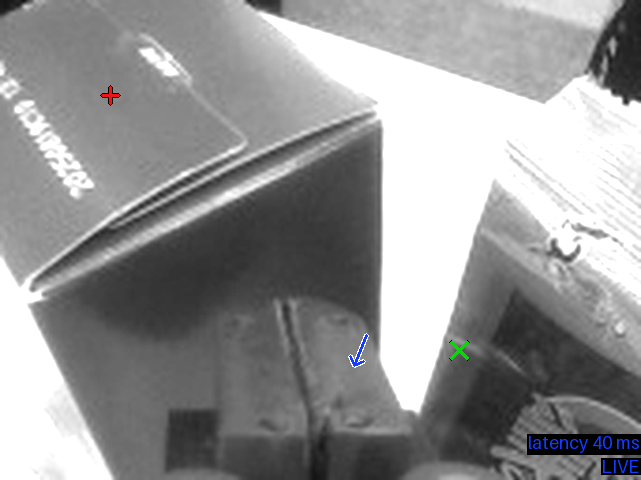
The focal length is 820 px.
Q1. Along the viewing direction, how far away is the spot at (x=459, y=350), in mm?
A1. 202

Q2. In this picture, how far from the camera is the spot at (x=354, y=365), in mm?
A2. 83

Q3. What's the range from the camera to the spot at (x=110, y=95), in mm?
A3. 89

